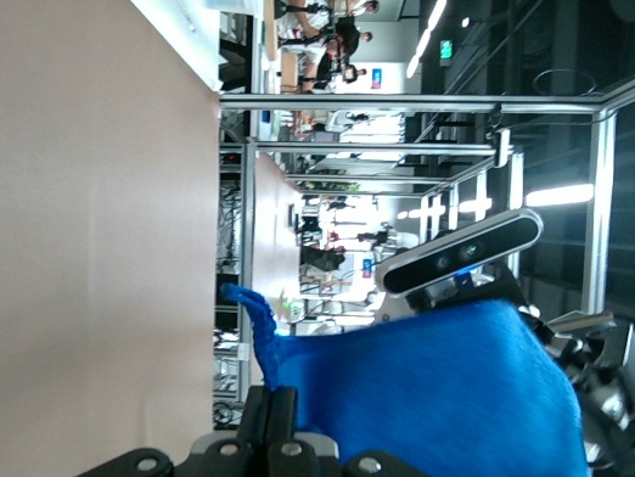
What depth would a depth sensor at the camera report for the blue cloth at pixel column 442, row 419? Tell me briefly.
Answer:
About 0.185 m.
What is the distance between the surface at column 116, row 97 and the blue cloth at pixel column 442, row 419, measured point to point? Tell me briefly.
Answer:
About 0.788 m, straight-line.
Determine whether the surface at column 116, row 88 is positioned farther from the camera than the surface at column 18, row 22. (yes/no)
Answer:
yes
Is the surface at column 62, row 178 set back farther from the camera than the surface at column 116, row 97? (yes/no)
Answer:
no
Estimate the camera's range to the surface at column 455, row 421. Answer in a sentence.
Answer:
That's 0.184 m.
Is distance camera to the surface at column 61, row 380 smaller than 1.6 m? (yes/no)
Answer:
yes
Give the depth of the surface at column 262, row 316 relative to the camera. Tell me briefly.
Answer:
Roughly 0.169 m.
